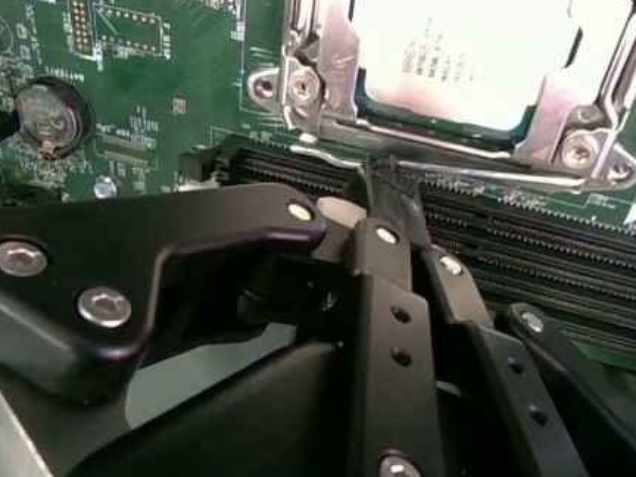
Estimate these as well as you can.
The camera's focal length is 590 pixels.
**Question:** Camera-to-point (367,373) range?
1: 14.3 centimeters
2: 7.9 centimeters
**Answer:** 2

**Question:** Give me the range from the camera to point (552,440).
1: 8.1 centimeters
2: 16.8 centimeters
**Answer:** 1

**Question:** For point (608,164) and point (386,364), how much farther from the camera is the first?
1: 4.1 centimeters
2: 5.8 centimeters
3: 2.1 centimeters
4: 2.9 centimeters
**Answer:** 2

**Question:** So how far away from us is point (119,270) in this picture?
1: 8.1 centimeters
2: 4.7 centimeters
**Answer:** 1

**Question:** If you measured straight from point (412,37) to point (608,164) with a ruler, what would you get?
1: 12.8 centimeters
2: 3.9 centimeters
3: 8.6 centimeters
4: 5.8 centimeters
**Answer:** 4

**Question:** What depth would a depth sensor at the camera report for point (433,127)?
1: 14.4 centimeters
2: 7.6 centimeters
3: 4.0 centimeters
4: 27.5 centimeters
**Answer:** 1

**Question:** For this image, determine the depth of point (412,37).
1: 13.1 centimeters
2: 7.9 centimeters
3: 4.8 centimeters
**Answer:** 1

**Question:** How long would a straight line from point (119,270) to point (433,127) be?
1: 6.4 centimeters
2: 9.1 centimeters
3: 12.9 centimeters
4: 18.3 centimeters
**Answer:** 2

